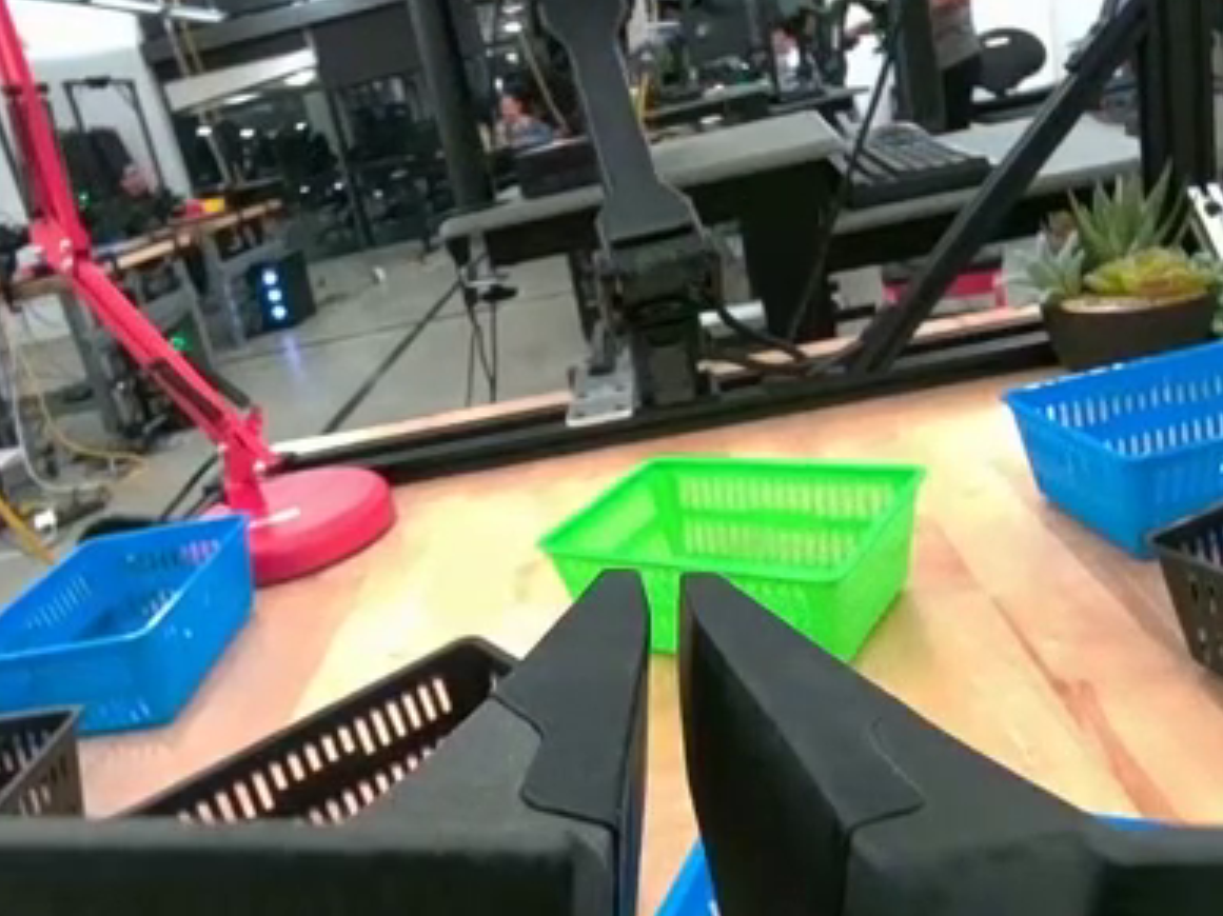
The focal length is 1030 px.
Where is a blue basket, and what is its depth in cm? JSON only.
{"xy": [1139, 465], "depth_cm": 43.9}
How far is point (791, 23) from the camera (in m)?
3.702
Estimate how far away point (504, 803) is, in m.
0.061
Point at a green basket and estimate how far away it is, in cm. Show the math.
Pixel: (788, 522)
Opposite edges: (544, 550), (908, 562)
Apparent size = sqrt((908 - 544)^2 + (562 - 550)^2) = 364 px
Real size ≈ 16.4 cm
Depth = focal length * real size / apparent size = 1030 * 16.4 / 364 = 46.4 cm
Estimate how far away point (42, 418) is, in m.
4.155
